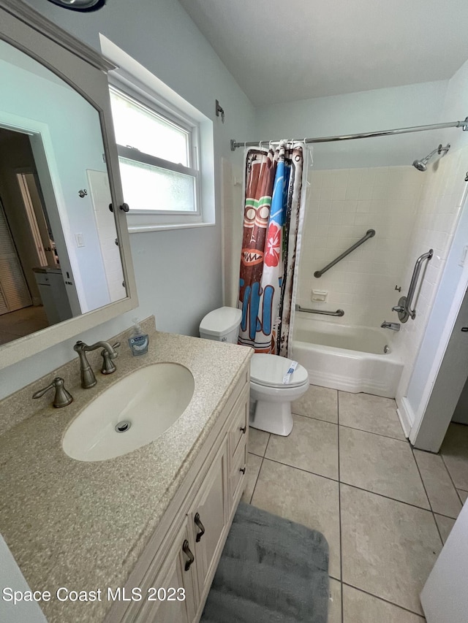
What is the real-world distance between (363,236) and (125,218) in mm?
2124

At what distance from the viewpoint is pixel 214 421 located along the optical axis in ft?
2.41

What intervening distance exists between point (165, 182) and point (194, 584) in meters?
1.72

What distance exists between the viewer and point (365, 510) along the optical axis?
1.25 m

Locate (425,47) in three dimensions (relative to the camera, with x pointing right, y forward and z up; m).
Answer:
(1.11, 1.43, 1.53)

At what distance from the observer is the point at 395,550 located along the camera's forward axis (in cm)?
110

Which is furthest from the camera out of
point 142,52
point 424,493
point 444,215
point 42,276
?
point 444,215

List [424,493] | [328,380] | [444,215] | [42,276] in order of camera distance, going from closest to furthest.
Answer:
[42,276] < [424,493] < [444,215] < [328,380]

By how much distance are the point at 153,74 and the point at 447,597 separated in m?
2.19

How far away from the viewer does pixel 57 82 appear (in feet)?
2.36

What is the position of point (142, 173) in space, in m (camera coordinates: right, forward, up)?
(-0.46, 1.24, 0.70)

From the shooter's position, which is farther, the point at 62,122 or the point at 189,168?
the point at 189,168

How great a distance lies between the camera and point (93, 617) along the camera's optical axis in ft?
1.19

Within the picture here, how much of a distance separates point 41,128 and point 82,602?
1.06 metres

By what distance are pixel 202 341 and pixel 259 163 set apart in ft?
4.23

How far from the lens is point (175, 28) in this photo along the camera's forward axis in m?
1.11

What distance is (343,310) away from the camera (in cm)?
254

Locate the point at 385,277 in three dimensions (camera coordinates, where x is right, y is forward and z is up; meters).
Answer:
(1.42, 2.32, 0.32)

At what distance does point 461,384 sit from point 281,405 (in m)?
1.01

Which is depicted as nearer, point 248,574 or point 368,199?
point 248,574

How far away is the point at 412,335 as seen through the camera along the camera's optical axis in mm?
1786

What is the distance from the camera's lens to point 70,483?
1.81 feet

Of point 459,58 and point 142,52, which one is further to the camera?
point 459,58
